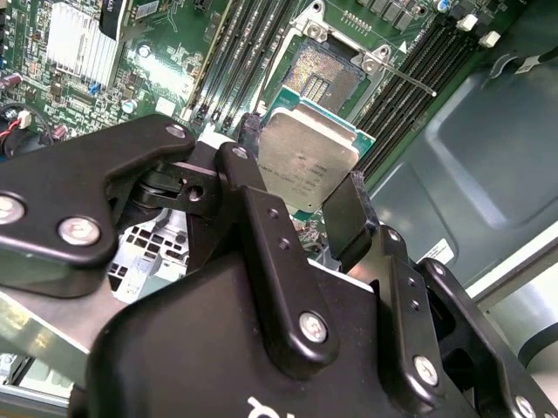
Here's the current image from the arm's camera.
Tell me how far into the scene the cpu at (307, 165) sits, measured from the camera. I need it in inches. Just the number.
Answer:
5.9
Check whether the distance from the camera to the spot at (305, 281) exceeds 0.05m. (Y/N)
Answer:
Y
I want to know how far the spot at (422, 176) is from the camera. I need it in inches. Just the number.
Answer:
10.0
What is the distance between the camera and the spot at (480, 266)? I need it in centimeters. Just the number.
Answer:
17.1
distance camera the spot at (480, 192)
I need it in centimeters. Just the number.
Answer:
19.9
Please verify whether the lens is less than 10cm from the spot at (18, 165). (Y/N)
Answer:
Y
